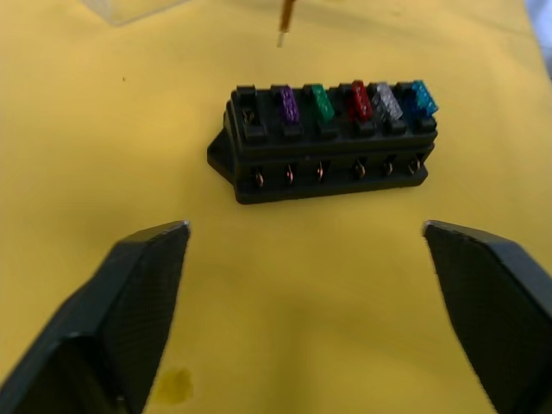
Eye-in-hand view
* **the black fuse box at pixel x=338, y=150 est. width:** 4.8 centimeters
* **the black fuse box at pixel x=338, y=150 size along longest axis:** 10.3 centimeters
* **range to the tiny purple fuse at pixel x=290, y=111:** 13.7 centimeters
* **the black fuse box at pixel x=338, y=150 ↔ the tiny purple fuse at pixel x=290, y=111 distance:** 2.6 centimeters
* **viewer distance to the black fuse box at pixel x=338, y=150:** 14.3 centimeters
